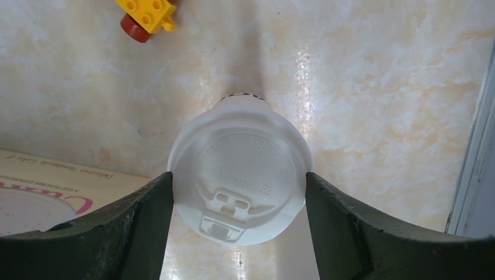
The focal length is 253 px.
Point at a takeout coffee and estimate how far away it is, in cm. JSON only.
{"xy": [239, 175], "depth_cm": 14.2}
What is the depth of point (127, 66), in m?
0.264
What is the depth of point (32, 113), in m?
0.288
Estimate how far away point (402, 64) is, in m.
0.256
